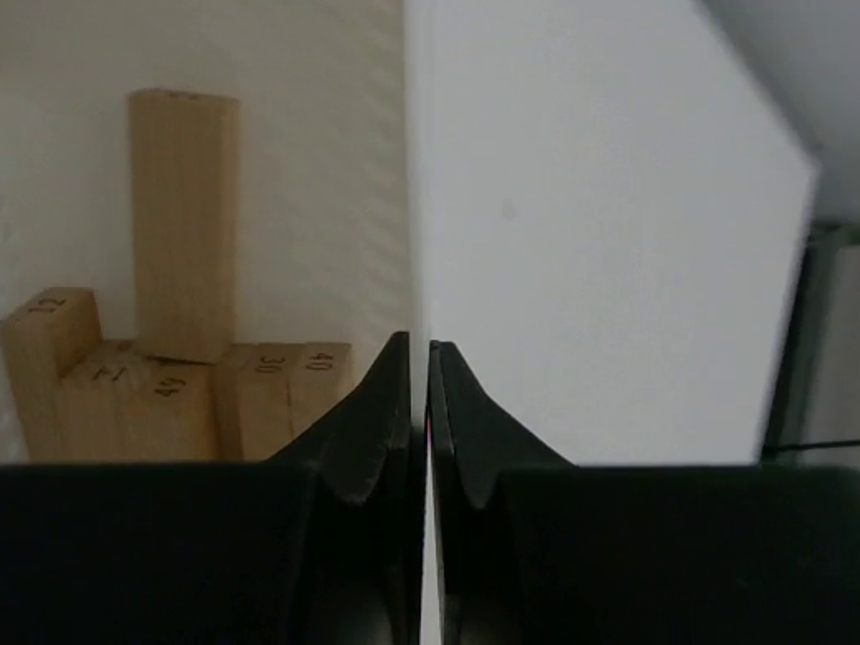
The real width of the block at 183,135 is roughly 3.2 centimeters.
